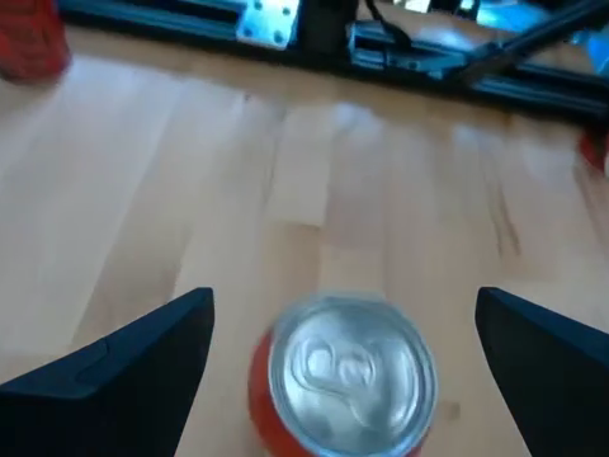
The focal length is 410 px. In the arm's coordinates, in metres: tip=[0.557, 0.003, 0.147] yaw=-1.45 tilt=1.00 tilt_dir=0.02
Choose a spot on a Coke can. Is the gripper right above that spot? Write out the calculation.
Coke can: pixel (343, 380)
Going straight down, the gripper lands at: (320, 347)
Error right in the image ≈ 0.008 m
Error up in the image ≈ -0.010 m
Image right, in the arm's axes = (cos(yaw), sin(yaw)) = (cos(-1.45), sin(-1.45)) = (0.121, -0.993)
Image up, in the arm's axes = (-sin(yaw), cos(yaw)) = (0.993, 0.121)
Move = error right × image right + error up × image up = 0.008 × (0.121, -0.993) + (-0.010) × (0.993, 0.121) = (-0.009, -0.009) m
New position = tip + move = (0.557, 0.003) + (-0.009, -0.009) = (0.548, -0.006) m
Distance to move = √((-0.009)² + (-0.009)²) = 0.013 m
Lined up (within 0.02 m)? 0.013 < 0.02, so yes
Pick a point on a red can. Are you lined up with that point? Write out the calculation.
Red can: pixel (15, 26)
Going straight down, the gripper lands at: (320, 347)
Error right in the image ≈ -0.217 m
Error up in the image ≈ 0.258 m
Image right, in the arm's axes = (cos(yaw), sin(yaw)) = (cos(-1.45), sin(-1.45)) = (0.121, -0.993)
Image up, in the arm's axes = (-sin(yaw), cos(yaw)) = (0.993, 0.121)
Move = error right × image right + error up × image up = -0.217 × (0.121, -0.993) + 0.258 × (0.993, 0.121) = (0.230, 0.247) m
New position = tip + move = (0.557, 0.003) + (0.230, 0.247) = (0.787, 0.250) m
Distance to move = √(0.230² + 0.247²) = 0.338 m
Lined up (within 0.02 m)? 0.338 ≥ 0.02, so no
